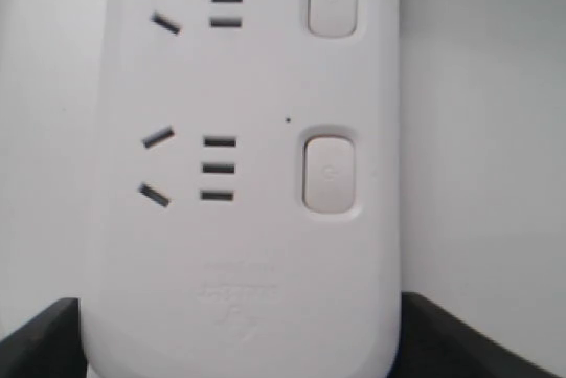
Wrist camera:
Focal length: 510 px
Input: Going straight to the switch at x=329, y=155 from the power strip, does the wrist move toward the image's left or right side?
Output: right
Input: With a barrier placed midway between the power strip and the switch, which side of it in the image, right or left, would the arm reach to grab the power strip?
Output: left
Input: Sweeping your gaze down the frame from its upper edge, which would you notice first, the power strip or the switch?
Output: the switch
